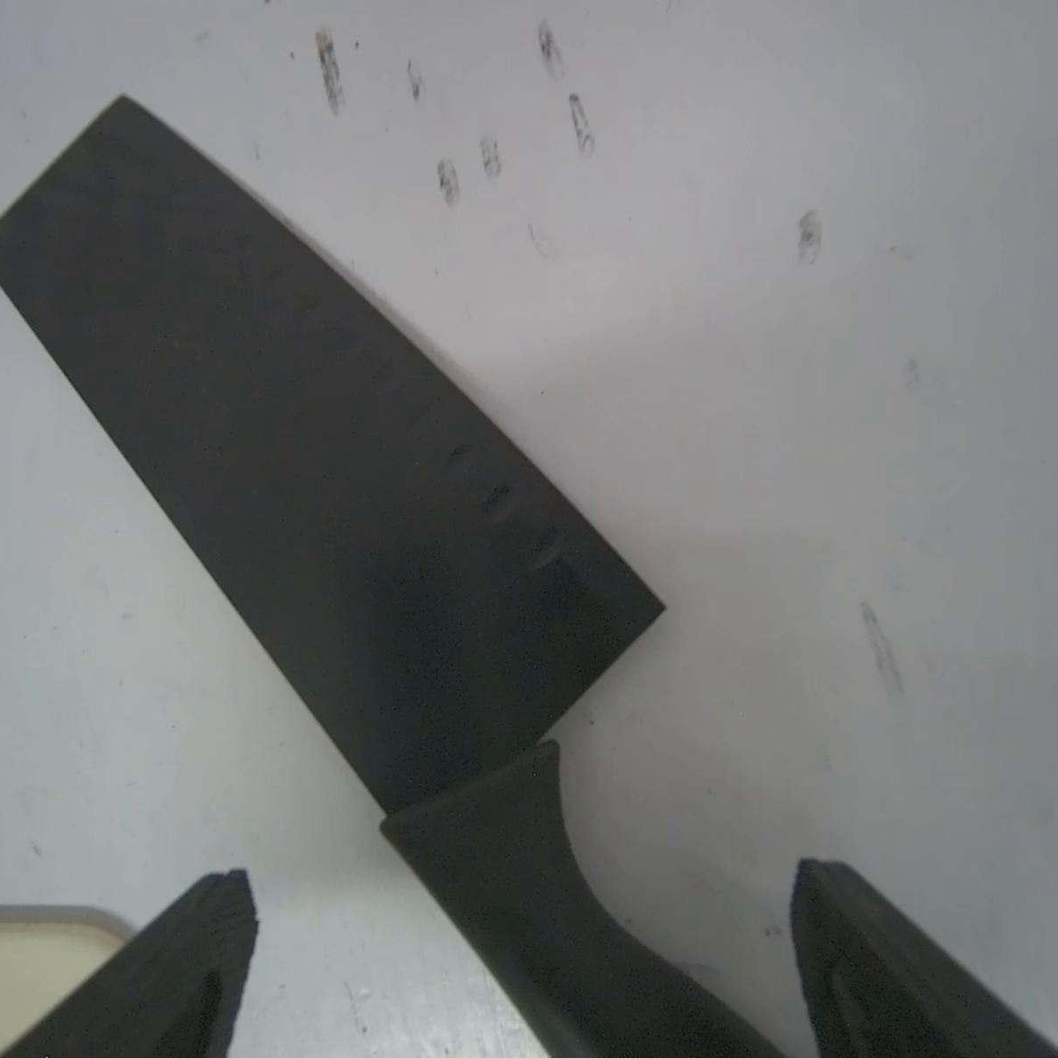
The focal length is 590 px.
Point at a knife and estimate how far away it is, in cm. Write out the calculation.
Position in the image: (322, 457)
Endpoints: (292, 685), (562, 496)
Apparent span = sqrt((562 - 292)^2 + (685 - 496)^2) = 330 px
Real span ≈ 6.6 cm
Distance = focal length * real span / apparent span = 590 * 6.6 / 330 = 11.8 cm
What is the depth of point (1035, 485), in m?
0.107
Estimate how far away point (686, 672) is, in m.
0.112
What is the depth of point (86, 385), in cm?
14.3
